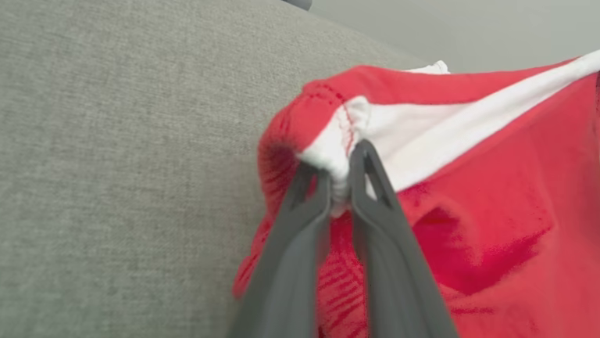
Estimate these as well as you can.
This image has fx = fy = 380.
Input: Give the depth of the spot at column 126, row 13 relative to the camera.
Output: ~18.7 centimeters
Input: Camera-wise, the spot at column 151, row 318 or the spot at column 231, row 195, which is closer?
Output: the spot at column 151, row 318
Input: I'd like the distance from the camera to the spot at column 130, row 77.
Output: ~16.5 centimeters
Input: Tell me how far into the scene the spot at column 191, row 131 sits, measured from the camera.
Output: ~16.3 centimeters
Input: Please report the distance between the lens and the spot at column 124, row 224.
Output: ~13.1 centimeters
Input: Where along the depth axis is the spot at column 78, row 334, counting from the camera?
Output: ~11.1 centimeters
